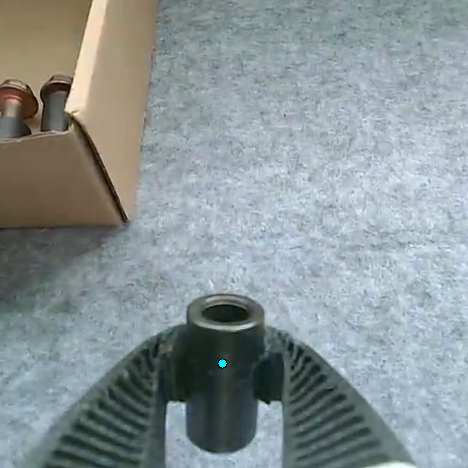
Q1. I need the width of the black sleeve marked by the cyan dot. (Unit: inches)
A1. Something like 0.8 inches.

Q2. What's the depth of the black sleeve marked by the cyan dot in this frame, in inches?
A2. Approximately 4.3 inches.

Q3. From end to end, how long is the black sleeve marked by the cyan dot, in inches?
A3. I'd guess 1.5 inches.

